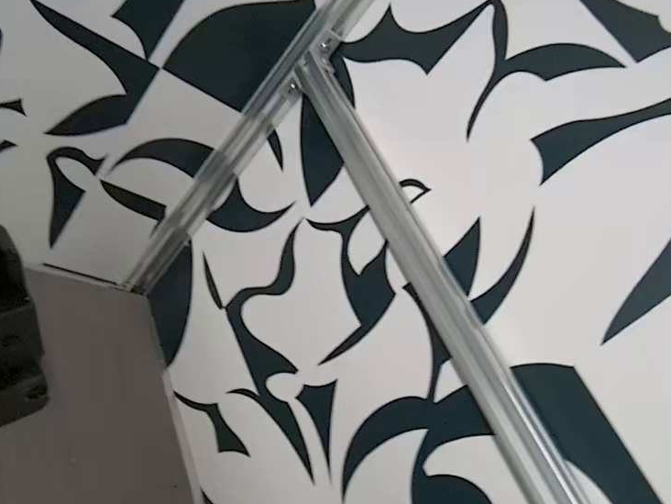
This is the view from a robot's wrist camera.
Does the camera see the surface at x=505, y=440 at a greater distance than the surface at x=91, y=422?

No

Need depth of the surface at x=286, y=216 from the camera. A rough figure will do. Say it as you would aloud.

Eighty-one centimetres

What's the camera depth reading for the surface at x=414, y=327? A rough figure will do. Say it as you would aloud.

Sixty-four centimetres

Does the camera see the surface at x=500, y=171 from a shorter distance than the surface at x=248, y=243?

Yes

